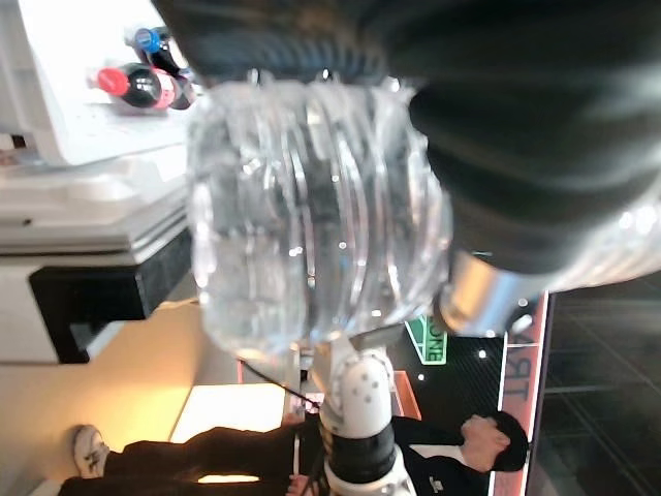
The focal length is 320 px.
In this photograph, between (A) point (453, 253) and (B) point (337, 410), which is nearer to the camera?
(A) point (453, 253)

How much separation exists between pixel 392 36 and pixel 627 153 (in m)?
0.05

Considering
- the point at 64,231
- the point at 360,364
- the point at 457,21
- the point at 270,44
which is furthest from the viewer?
the point at 360,364

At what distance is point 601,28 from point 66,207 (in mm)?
216

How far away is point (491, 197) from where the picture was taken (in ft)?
0.26

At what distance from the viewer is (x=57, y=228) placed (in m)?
0.16

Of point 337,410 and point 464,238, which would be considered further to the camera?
point 337,410

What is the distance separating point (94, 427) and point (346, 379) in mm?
1360

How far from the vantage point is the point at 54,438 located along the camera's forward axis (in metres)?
1.04

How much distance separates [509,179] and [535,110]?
1.6 cm

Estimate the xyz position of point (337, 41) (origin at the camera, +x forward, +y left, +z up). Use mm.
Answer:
(76, 0, 53)

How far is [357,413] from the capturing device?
0.26 m

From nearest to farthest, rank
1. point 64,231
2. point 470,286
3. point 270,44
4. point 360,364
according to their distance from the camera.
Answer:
point 270,44 → point 470,286 → point 64,231 → point 360,364

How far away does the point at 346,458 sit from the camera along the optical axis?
284 mm

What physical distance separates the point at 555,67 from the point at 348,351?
23.6 cm

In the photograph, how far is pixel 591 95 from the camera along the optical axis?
0.06 metres

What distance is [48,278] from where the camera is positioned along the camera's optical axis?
0.480ft

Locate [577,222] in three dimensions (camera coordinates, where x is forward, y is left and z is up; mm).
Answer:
(78, -57, 10)

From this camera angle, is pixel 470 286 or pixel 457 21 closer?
pixel 457 21

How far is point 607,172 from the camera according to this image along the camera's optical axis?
0.07m

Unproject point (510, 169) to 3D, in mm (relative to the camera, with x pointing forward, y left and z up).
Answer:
(72, -38, 21)

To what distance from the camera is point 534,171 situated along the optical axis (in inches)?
2.74
